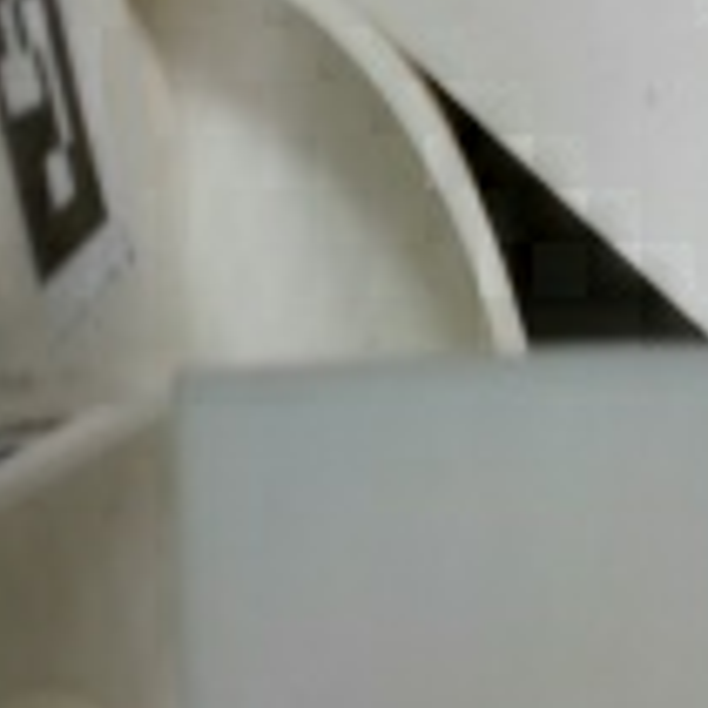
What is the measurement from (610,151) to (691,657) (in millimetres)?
55

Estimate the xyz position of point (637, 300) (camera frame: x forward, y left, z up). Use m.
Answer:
(0.154, -0.041, 0.004)

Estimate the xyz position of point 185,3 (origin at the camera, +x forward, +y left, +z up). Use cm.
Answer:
(14.6, 2.3, 2.7)

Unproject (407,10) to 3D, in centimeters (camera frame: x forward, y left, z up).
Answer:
(11.9, -0.6, 2.2)

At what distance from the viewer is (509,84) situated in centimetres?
12.0

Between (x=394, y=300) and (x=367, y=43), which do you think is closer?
(x=367, y=43)

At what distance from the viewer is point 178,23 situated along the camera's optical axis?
14.7 centimetres

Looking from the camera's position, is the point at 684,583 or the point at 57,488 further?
the point at 57,488

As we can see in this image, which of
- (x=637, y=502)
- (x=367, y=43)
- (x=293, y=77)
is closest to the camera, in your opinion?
(x=637, y=502)

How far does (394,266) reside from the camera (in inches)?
5.95

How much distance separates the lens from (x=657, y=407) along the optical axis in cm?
7.0

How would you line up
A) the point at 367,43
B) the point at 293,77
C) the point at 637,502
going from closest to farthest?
1. the point at 637,502
2. the point at 367,43
3. the point at 293,77

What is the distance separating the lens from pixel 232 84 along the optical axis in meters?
0.151

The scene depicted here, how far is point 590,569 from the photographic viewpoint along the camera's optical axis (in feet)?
0.235

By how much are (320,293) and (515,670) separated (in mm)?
85

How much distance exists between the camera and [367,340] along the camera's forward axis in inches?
6.08

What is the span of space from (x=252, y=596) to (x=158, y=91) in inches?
3.20

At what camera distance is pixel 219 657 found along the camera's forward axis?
73 millimetres

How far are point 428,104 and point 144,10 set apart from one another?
0.138 feet

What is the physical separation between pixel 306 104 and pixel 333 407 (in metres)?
0.082

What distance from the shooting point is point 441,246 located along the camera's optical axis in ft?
0.477

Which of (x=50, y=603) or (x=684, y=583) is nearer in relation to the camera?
(x=684, y=583)
